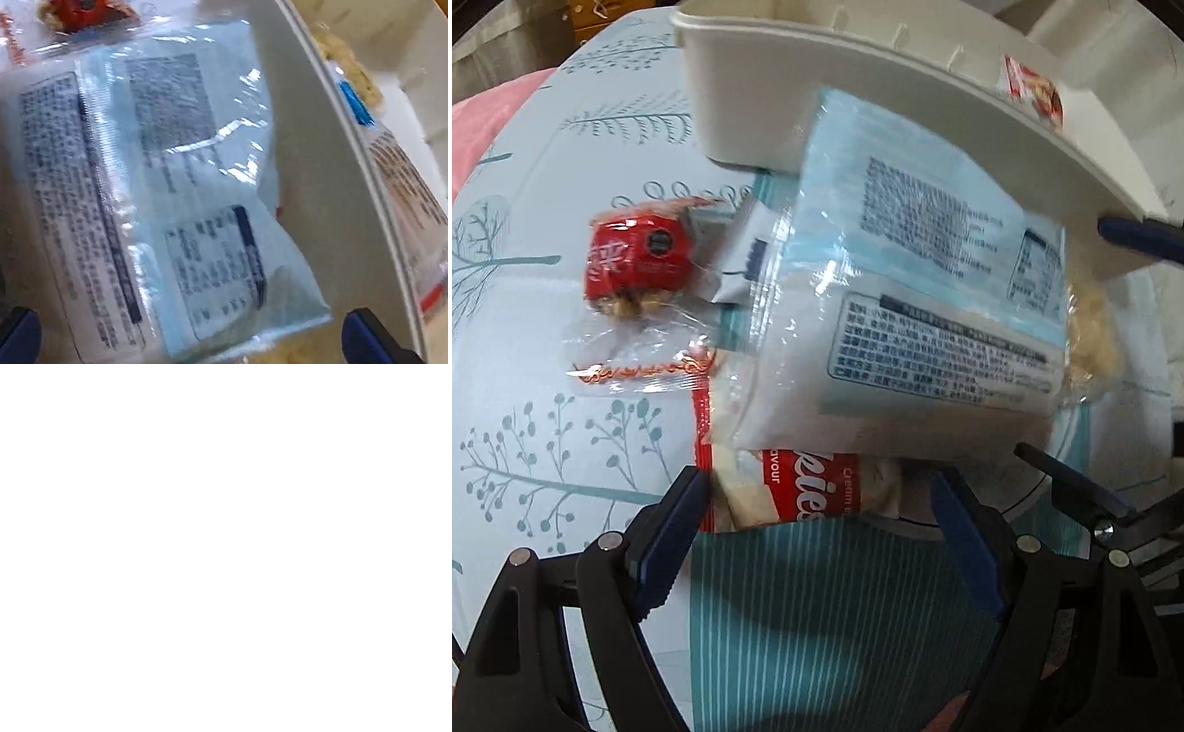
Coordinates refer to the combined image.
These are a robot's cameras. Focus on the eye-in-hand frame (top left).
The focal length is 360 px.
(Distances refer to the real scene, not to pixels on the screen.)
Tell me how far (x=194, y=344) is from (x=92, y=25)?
162mm

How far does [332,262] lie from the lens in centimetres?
15.2

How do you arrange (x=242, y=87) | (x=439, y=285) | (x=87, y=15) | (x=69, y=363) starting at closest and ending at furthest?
1. (x=69, y=363)
2. (x=242, y=87)
3. (x=87, y=15)
4. (x=439, y=285)

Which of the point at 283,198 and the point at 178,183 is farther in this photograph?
the point at 283,198

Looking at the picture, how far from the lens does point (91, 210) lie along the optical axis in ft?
0.401

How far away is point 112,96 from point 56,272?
0.069m

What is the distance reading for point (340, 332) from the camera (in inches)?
6.09

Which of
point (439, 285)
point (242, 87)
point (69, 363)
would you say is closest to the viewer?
point (69, 363)

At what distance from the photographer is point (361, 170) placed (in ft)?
0.423

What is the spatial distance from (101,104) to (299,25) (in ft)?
0.286

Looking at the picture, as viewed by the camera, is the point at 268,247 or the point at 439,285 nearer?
the point at 268,247

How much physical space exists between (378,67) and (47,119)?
0.314 m

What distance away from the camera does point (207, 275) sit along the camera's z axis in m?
0.126

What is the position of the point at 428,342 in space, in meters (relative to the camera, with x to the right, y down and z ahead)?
(0.122, 0.090, 0.170)

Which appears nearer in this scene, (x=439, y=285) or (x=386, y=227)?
(x=386, y=227)

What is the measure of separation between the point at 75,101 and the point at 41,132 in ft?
0.057

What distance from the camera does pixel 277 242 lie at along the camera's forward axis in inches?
5.13

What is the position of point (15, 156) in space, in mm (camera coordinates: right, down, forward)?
(-79, -11, 120)

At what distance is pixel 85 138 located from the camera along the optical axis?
0.410 ft

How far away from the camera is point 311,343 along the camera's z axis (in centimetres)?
15.3

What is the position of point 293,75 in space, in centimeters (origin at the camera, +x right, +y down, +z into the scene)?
(3.0, -4.6, 14.9)

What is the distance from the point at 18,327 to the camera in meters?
0.083
